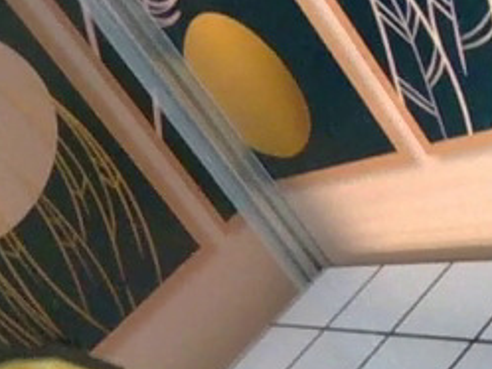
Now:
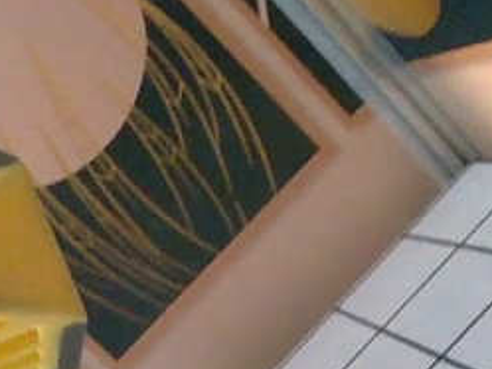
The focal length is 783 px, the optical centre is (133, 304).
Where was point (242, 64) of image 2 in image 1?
[138, 167]
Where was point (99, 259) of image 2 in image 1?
[0, 330]
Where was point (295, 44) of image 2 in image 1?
[183, 156]
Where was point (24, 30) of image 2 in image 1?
out of view
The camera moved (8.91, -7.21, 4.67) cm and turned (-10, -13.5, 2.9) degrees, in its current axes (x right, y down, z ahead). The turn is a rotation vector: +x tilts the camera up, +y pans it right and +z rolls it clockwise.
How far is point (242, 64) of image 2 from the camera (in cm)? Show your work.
Same point in image 1: (138, 167)
Lens distortion: small
With the camera's turn undone = (138, 167) rotated by (10, 13.5, -2.9) degrees = (320, 8)
Shift in x = 320 − 242 = 78 px
Pixels from centre = 320 − 133 = 187 px
Depth = (focal length × move right − pixels from centre × move ahead) ÷ shift = (783 × 8.91 − 187 × 4.67) ÷ 78 = (6976.53 − 873.29) ÷ 78 = 6103.24 ÷ 78 = 78.2 cm
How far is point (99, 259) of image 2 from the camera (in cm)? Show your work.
Same point in image 1: (0, 330)
Lens distortion: small
With the camera's turn undone = (0, 330) rotated by (10, 13.5, -2.9) degrees = (184, 195)
Shift in x = 184 − 99 = 85 px
Pixels from centre = 184 − 133 = 51 px
Depth = (focal length × move right − pixels from centre × move ahead) ÷ shift = (783 × 8.91 − 51 × 4.67) ÷ 85 = (6976.53 − 238.17) ÷ 85 = 6738.36 ÷ 85 = 79.3 cm
